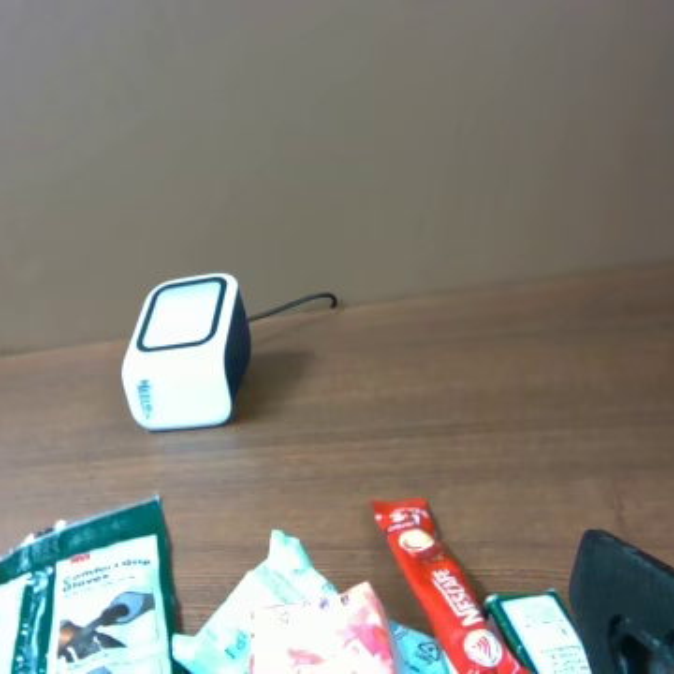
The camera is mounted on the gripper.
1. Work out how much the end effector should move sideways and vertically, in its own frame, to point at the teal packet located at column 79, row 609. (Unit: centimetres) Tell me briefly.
You'd move 10.9 cm left and 19.9 cm down.
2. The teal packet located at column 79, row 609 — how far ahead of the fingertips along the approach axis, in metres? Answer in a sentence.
Depth-wise, along the approach, the teal packet located at column 79, row 609 lies in front of the fingers by 0.163 m.
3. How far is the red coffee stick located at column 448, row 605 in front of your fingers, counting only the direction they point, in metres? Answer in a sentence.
Along where the gripper points, the separation between its tips and the red coffee stick located at column 448, row 605 is 0.115 m.
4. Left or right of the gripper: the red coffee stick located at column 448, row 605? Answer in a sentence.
With respect to the fingers, the red coffee stick located at column 448, row 605 is located on the right.
